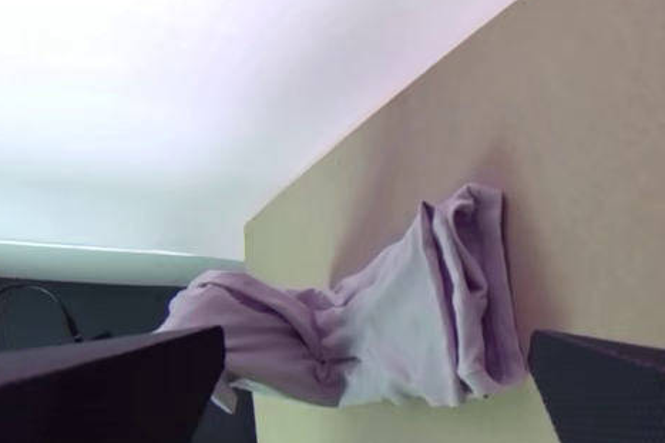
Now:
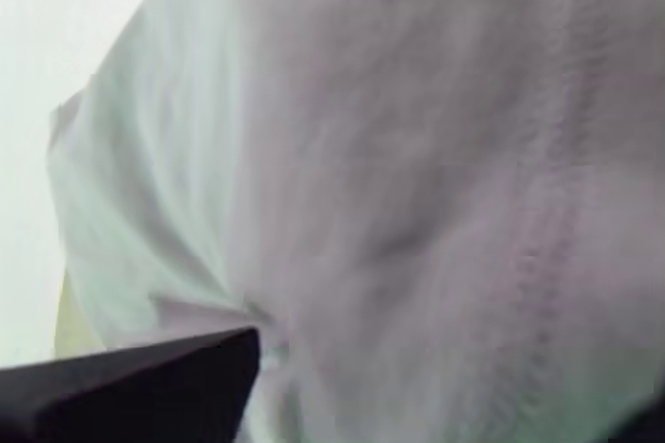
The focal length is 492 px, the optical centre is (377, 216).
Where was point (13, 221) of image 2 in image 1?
[409, 5]
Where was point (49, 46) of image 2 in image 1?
out of view
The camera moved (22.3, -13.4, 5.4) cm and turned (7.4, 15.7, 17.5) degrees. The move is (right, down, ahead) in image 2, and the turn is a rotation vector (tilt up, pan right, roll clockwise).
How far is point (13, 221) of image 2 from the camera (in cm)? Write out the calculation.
In image 1: (409, 5)
Lens distortion: too large to triangulate
Depth: about 39.6 cm
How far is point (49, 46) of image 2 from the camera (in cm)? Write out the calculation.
In image 1: out of view, so can't triangulate
Depth: about 27.0 cm
